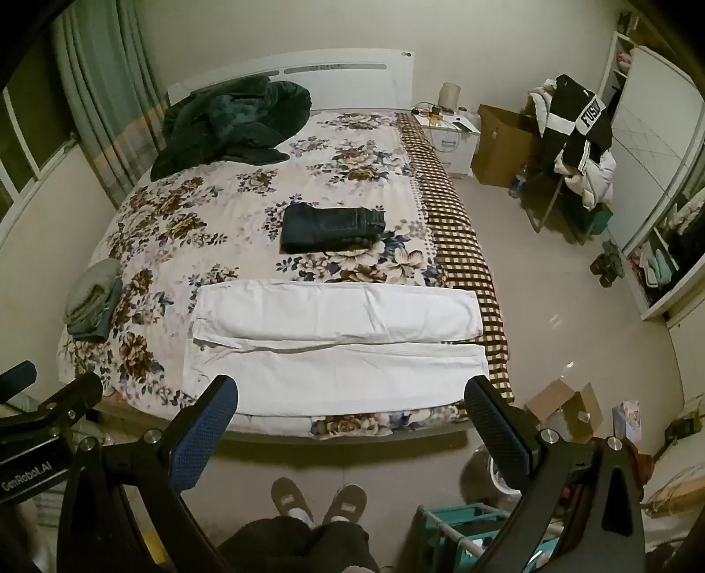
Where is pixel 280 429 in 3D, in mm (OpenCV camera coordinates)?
(-181, 336, 626)

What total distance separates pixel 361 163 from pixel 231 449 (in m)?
1.392

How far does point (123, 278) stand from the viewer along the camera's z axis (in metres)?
0.818

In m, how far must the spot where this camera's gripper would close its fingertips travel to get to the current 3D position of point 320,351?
0.592

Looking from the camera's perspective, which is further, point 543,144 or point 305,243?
point 543,144

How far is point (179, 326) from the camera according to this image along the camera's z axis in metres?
0.729

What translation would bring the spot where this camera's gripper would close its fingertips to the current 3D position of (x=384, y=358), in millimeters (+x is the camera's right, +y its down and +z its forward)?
(88, 117, 568)

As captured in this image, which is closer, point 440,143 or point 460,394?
point 460,394

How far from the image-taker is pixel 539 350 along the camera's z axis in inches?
47.07

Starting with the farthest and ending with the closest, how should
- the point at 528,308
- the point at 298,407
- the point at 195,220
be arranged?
the point at 528,308 → the point at 195,220 → the point at 298,407

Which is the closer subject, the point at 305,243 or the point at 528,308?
the point at 305,243

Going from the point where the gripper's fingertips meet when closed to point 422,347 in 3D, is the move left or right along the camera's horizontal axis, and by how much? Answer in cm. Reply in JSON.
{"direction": "right", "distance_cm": 19.3}

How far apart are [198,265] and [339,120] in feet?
4.073

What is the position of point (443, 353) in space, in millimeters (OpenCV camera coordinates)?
(253, 147, 695)

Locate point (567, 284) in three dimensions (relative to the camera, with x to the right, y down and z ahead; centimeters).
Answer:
(148.4, -10.2, 141.9)

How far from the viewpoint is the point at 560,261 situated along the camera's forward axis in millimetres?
1520

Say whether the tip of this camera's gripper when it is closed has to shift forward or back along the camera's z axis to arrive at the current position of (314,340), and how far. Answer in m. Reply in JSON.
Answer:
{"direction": "forward", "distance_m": 0.580}

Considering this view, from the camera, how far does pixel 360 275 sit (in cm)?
80.3

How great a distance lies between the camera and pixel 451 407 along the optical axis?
64.3 cm

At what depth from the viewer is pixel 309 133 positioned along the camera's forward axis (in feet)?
4.369

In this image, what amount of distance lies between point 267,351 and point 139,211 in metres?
1.089

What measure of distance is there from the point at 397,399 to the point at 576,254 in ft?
6.517

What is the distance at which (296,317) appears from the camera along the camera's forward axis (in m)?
0.739

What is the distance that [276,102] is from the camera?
1311 millimetres

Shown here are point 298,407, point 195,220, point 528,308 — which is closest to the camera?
point 298,407

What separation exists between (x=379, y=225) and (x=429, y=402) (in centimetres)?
54.0

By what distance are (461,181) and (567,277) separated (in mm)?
1113
